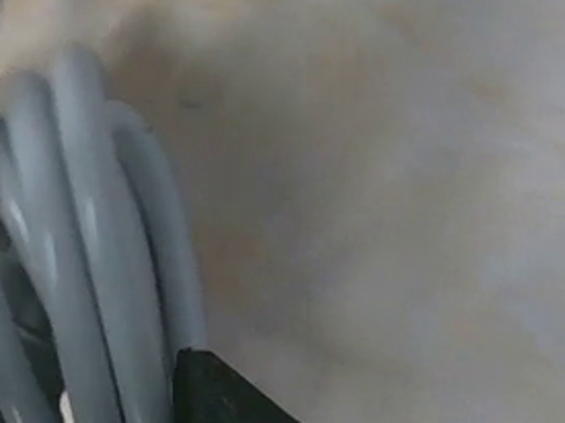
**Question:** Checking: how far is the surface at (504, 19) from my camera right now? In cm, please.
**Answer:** ~14.2 centimetres

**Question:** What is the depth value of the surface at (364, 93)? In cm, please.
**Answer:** ~14.8 centimetres

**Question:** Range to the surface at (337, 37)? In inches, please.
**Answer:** ~5.8 inches

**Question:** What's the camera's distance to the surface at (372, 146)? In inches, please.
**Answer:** ~5.9 inches

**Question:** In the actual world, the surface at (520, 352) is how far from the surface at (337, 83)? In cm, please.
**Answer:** ~5.3 centimetres

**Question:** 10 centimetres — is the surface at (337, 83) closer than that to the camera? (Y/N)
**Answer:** N

